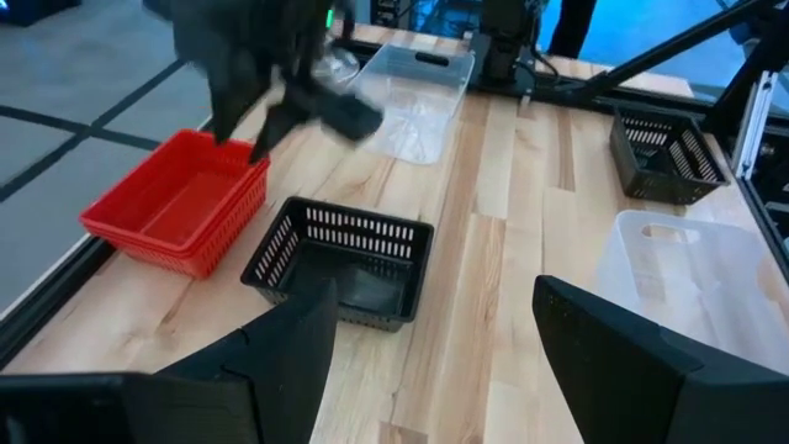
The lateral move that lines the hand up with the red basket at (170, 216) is 26.9 centimeters to the left.
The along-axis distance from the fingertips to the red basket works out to 32.9 centimeters.
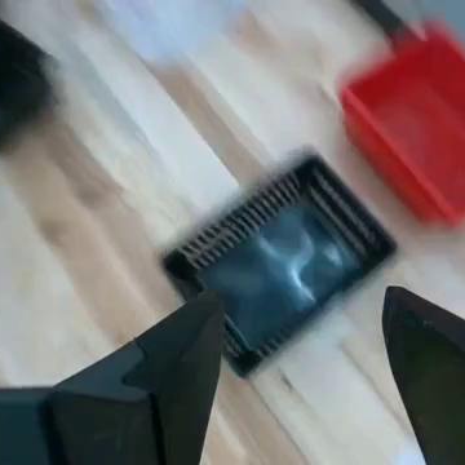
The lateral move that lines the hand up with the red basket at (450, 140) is 17.4 centimeters to the right.
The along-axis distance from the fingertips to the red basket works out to 32.3 centimeters.
